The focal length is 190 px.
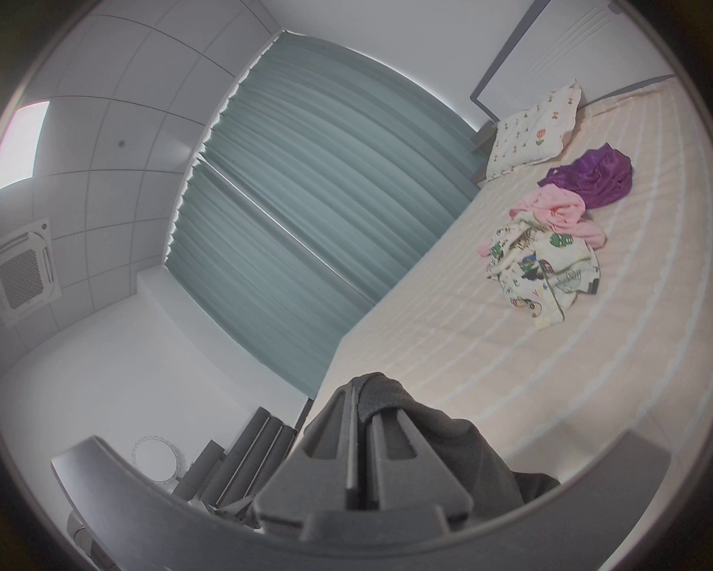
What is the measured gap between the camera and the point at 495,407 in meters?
0.23

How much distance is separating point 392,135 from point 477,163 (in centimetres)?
73.8

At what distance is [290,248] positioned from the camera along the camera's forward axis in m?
1.72

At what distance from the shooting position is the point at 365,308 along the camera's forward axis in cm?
179.4

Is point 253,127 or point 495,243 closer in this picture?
point 495,243

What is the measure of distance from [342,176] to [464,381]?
1590 mm

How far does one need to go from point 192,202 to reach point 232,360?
1.95 m

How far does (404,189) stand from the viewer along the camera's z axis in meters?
1.41

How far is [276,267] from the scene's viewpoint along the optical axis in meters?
1.81

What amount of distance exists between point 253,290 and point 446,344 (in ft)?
6.59

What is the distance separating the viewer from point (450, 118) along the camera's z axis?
45.83 inches

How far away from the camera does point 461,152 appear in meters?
1.25

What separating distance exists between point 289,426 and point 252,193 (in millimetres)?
2534

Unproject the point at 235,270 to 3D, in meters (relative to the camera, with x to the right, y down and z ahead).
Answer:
(-1.314, -0.176, 1.899)

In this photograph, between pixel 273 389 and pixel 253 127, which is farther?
pixel 273 389

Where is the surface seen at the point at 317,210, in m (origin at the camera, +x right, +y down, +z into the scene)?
(-0.327, -0.647, 1.566)

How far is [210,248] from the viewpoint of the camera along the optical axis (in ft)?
6.12

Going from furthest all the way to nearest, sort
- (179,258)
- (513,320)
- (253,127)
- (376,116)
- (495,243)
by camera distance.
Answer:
1. (179,258)
2. (253,127)
3. (376,116)
4. (495,243)
5. (513,320)

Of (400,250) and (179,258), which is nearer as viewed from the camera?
(400,250)

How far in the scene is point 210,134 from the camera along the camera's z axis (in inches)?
56.26

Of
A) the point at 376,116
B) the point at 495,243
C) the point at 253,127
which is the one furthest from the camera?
the point at 253,127

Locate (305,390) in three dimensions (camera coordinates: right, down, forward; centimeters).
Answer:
(-66.7, 138.0, 233.2)

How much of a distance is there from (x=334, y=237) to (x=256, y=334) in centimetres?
150.4
